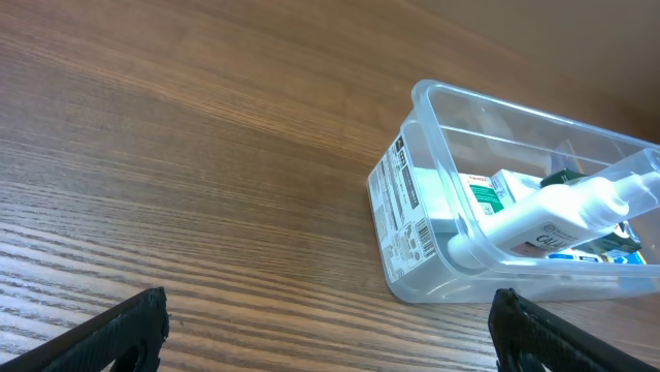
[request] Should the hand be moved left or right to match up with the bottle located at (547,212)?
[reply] Right!
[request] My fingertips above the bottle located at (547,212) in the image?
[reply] No.
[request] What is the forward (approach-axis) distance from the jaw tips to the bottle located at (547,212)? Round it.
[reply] Around 10 cm forward.
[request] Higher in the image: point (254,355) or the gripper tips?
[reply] In the image, the gripper tips appear higher than point (254,355).
